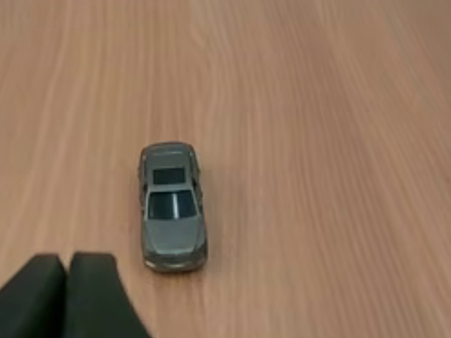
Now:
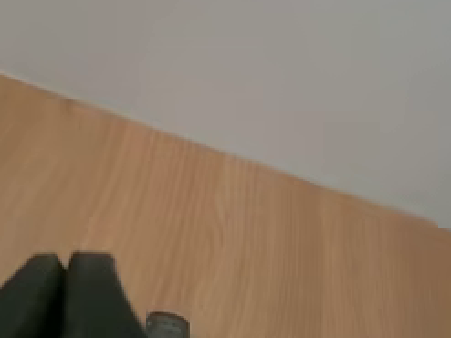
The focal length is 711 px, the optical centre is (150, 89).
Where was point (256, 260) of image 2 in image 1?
[255, 71]
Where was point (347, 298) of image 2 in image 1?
[373, 78]
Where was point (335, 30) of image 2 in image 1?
out of view
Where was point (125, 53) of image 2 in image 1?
out of view
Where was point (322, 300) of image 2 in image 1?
[344, 88]
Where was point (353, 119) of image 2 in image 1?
out of view
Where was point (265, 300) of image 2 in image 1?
[279, 105]
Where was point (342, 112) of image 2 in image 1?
out of view
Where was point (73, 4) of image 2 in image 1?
out of view
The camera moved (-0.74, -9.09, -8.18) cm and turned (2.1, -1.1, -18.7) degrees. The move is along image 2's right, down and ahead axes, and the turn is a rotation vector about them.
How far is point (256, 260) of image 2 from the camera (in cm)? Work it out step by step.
In image 1: (255, 71)
Lens distortion: small
Without the rotation = (255, 71) rotated by (-2.1, 1.1, 18.7) degrees = (265, 134)
Disparity in y = 134 - 260 = -126 px
Pixels from centre = 134 - 89 = 45 px
Depth = (focal length × move down - pixels from centre × move ahead) / disparity = (711 × (-9.09) - 45 × (-8.18)) / (-126) = (-6462.99 - (-368.1)) / (-126) = -6094.89 / (-126) = 48.4 cm
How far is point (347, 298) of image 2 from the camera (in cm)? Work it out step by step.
In image 1: (373, 78)
Lens distortion: small
Without the rotation = (373, 78) rotated by (-2.1, 1.1, 18.7) degrees = (376, 179)
Disparity in y = 179 - 298 = -119 px
Pixels from centre = 179 - 89 = 90 px
Depth = (focal length × move down - pixels from centre × move ahead) / disparity = (711 × (-9.09) - 90 × (-8.18)) / (-119) = (-6462.99 - (-736.2)) / (-119) = -5726.79 / (-119) = 48.1 cm
